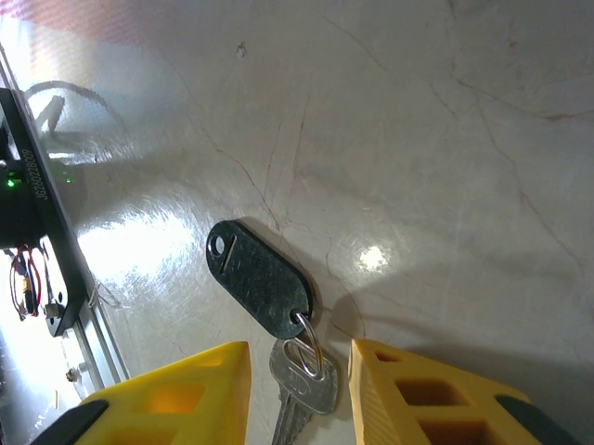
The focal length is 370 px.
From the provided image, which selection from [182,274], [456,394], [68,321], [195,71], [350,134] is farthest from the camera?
[68,321]

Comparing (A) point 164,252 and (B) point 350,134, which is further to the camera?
(A) point 164,252

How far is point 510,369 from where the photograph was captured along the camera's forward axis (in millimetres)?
71

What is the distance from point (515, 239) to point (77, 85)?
222mm

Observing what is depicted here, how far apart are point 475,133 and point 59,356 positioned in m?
0.33

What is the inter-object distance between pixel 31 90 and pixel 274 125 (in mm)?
245

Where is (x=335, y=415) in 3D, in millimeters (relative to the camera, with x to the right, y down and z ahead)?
(12, 55, 103)

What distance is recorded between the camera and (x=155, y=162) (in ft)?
0.50

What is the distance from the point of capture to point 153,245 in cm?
16.2

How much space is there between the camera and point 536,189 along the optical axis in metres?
0.07

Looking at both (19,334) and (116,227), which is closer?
(116,227)

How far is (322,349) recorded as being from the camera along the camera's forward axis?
103 millimetres

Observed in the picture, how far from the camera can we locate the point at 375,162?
0.09 metres

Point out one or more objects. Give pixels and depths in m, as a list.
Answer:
- black oval tag (260, 278): 0.112 m
- keys (302, 385): 0.109 m

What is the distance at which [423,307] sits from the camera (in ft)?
0.27

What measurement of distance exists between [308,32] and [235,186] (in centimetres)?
5.1

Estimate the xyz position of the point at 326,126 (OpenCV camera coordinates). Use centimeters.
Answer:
(0.9, -2.5, 9.3)

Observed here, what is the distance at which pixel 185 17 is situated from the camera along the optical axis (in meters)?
0.13
